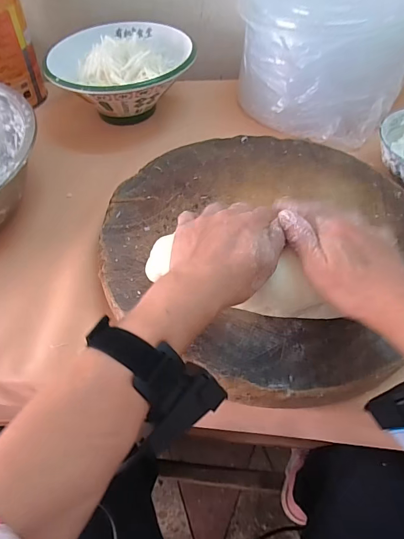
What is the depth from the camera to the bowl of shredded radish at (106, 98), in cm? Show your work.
Edges: (43, 63), (192, 63)
True size parallel to the image plane ≈ 24.9 cm
Apparent size = 192 - 43 = 149 px
Focal length ≈ 370 px
Distance = focal length × true size / apparent size = 370 × 24.9 / 149 = 61.8 cm
